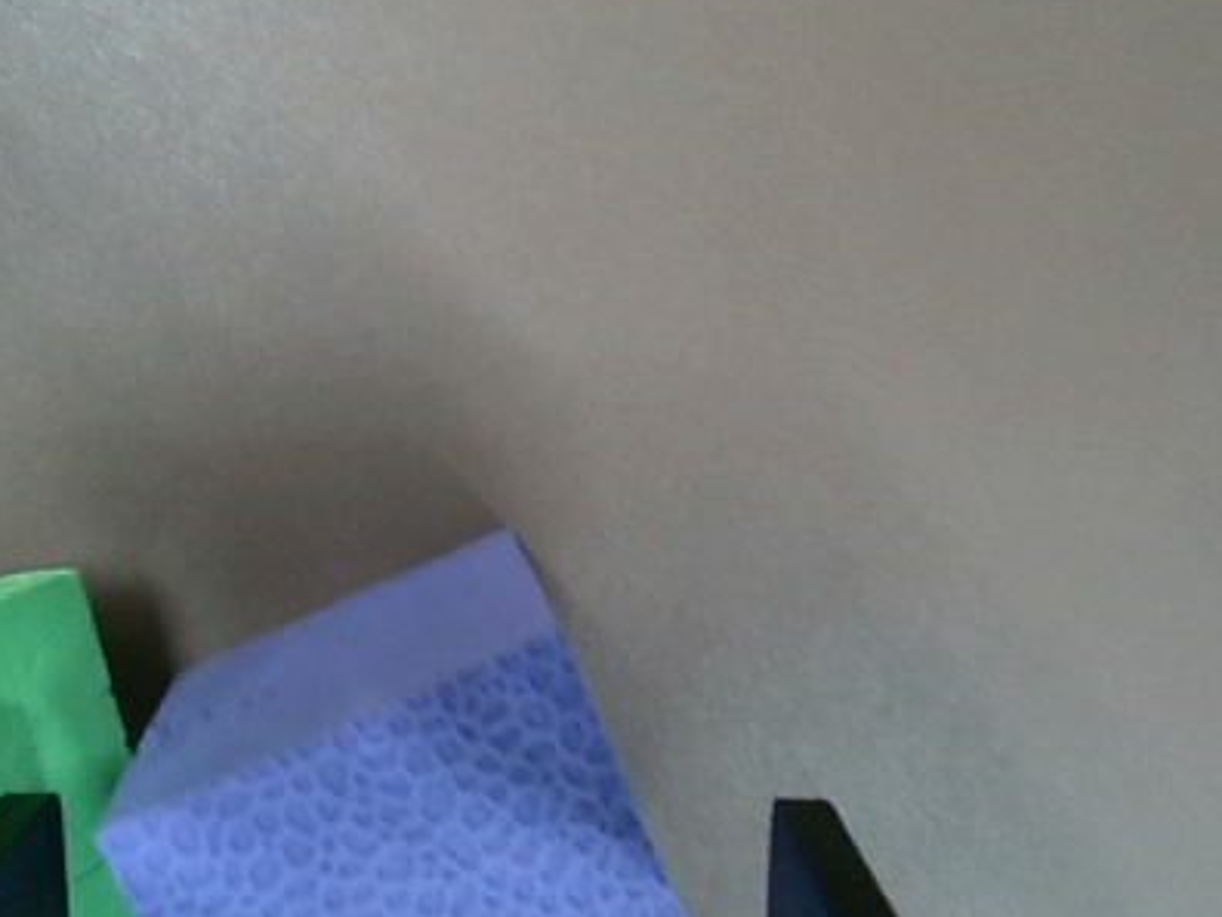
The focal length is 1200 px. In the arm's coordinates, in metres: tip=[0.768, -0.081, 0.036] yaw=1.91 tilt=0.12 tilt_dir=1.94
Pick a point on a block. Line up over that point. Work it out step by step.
Block: pixel (374, 847)
Where the gripper would land: (416, 866)
Error right in the image ≈ -0.006 m
Error up in the image ≈ 0.014 m
Image right, in the arm's axes = (cos(yaw), sin(yaw)) = (cos(1.91), sin(1.91)) = (-0.333, 0.943)
Image up, in the arm's axes = (-sin(yaw), cos(yaw)) = (-0.943, -0.333)
Move = error right · image right + error up · image up = -0.006 · (-0.333, 0.943) + 0.014 · (-0.943, -0.333) = (-0.011, -0.010) m
Target = tip + move = (0.768, -0.081) + (-0.011, -0.010) = (0.757, -0.091) m
Distance to move = √((-0.011)² + (-0.010)²) = 0.015 m
Lined up before moving (within 0.02 m)? 0.015 < 0.02, so yes
